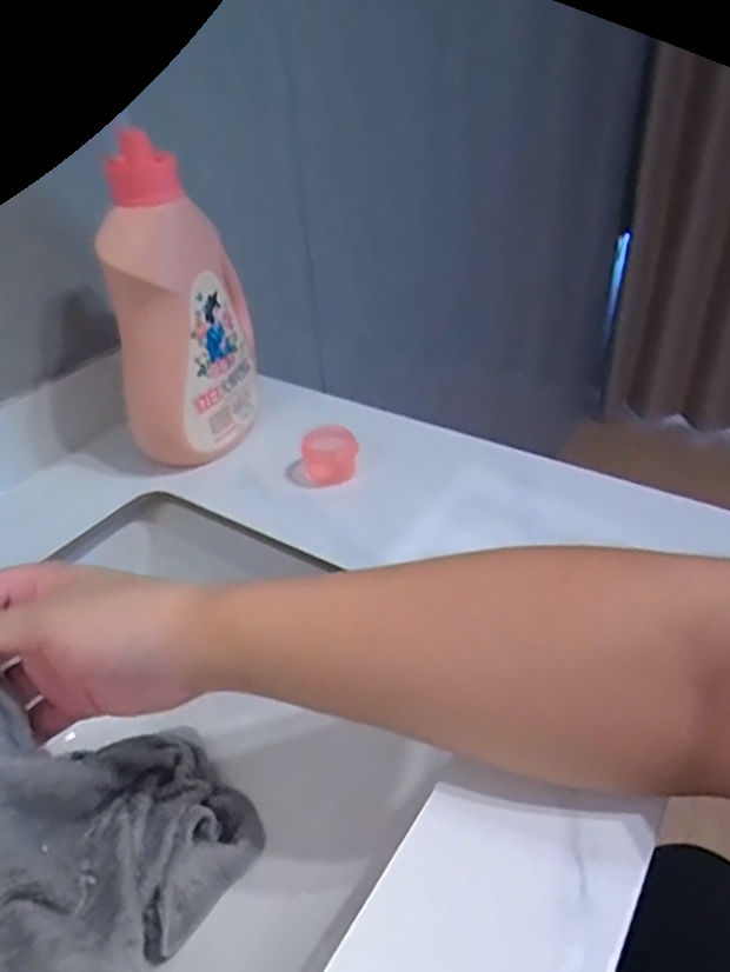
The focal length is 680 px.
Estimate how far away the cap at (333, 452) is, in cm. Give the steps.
Edges: (329, 425), (329, 486)
Physical size ~ 4.6 cm
Apparent size = 486 - 425 = 61 px
Depth = focal length * physical size / apparent size = 680 * 4.6 / 61 = 51.3 cm
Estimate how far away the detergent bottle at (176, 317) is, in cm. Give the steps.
Edges: (136, 128), (202, 465)
Physical size ~ 25.8 cm
Apparent size = sqrt((202 - 136)**2 + (465 - 128)**2) = 343 px
Depth = focal length * physical size / apparent size = 680 * 25.8 / 343 = 51.1 cm
